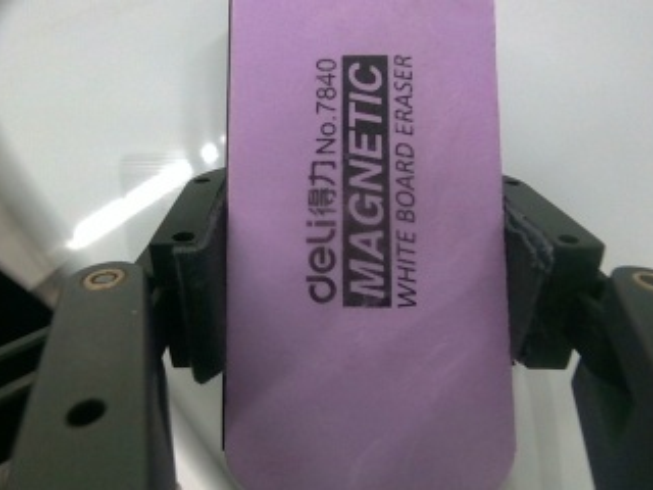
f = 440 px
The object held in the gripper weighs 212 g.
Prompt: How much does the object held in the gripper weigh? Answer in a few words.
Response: 212 g

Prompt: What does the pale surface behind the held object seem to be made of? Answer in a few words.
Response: Smooth, glossy hard material

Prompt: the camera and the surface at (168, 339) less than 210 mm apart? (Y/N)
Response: Y

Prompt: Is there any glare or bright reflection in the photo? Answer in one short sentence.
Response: Yes, a bright streak of light reflects off the shiny white surface on the left.

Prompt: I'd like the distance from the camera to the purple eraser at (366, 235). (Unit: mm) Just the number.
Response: 93

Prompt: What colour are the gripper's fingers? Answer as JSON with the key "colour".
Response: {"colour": "black"}

